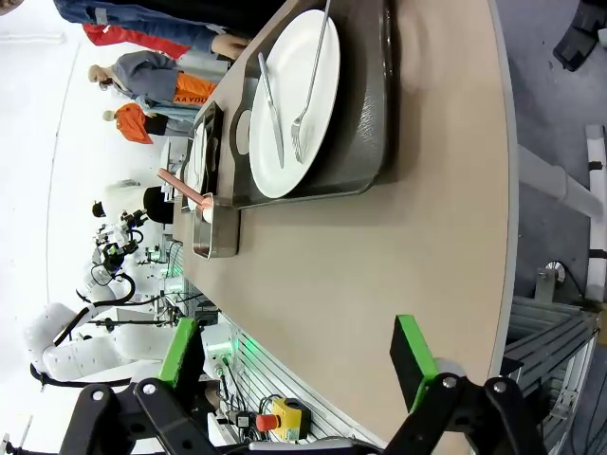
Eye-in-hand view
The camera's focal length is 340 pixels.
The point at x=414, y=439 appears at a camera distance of 8 centimeters.
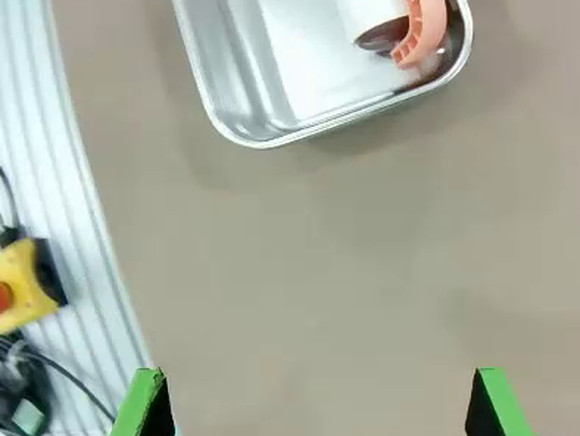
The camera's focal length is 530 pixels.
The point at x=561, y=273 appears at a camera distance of 26 centimeters.
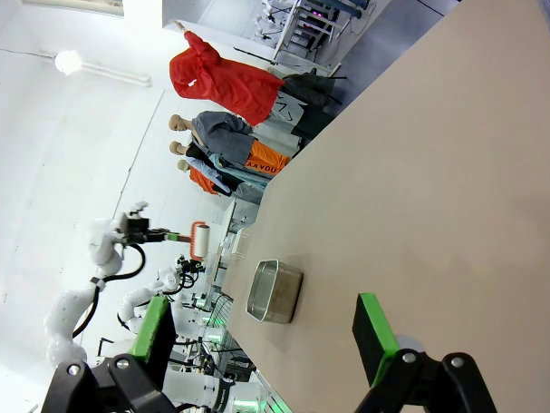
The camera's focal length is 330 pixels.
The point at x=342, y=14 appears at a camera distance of 371 centimeters.
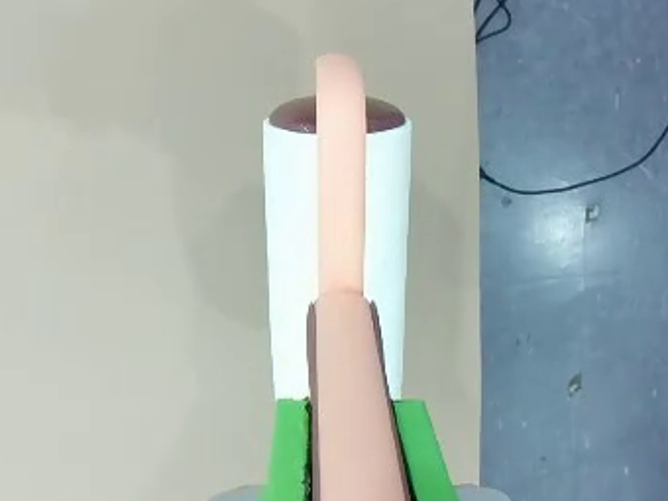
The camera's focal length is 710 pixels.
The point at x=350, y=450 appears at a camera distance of 13 centimeters.
